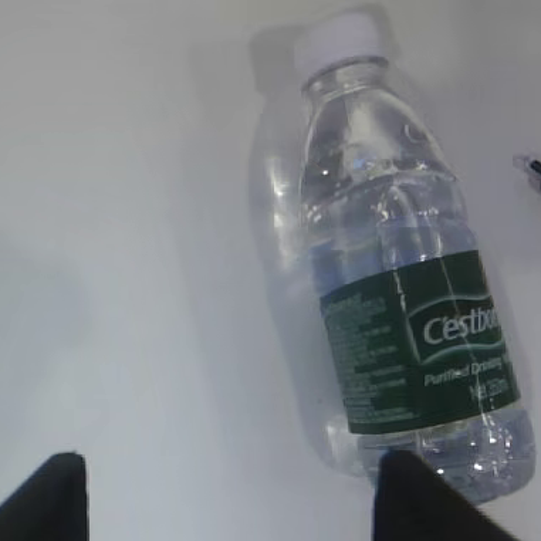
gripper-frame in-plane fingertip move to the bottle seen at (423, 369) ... right 65 millimeters, then down 26 millimeters
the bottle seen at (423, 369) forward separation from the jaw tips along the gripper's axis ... 108 millimeters
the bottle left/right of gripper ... right
